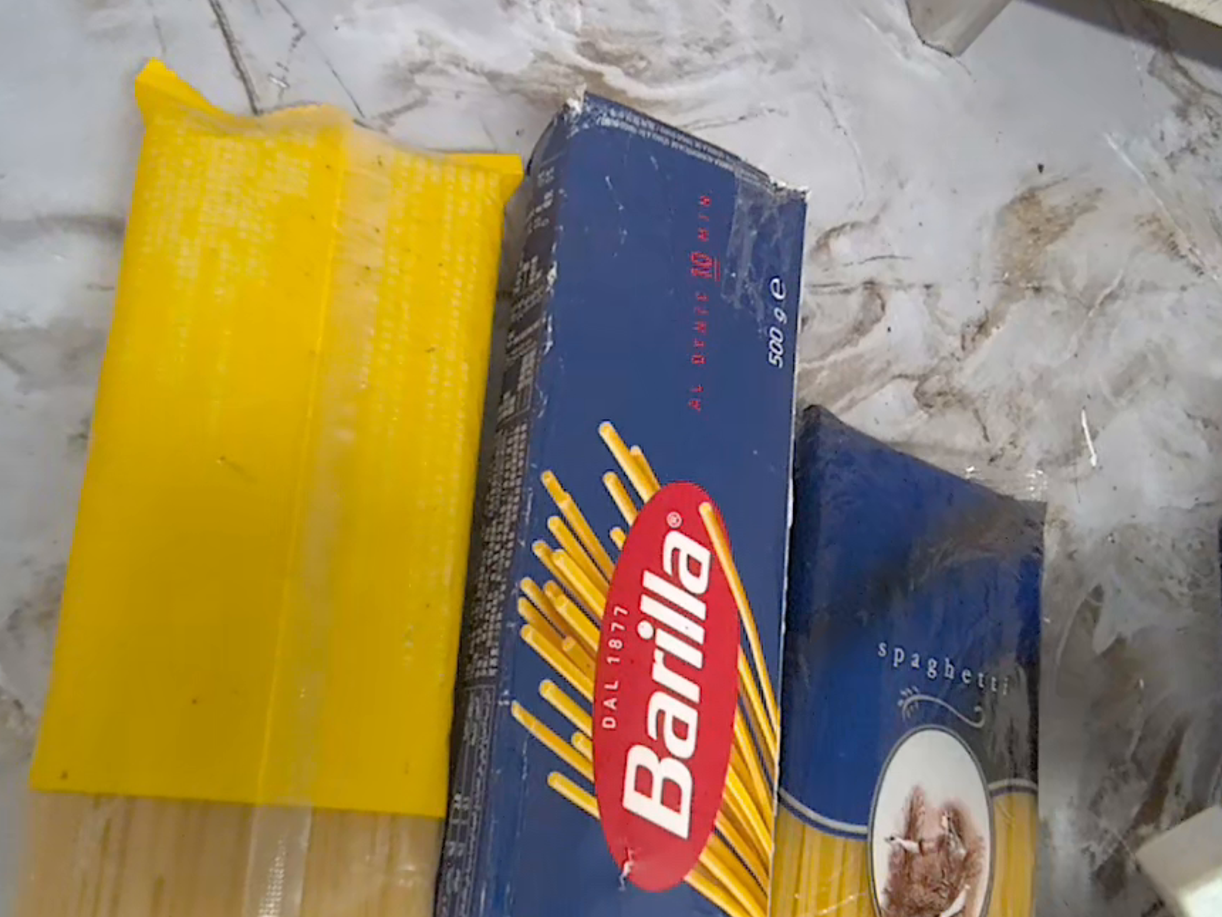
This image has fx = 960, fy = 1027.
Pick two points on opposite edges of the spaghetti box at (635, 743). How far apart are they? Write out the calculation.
Actual size ≈ 7.2 cm
Opposite edges: (455, 731), (775, 754)
Size in pixels = sqrt((775 - 455)^2 + (754 - 731)^2) = 321 px
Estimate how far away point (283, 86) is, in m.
0.246
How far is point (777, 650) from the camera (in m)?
0.222
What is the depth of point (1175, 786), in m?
0.301
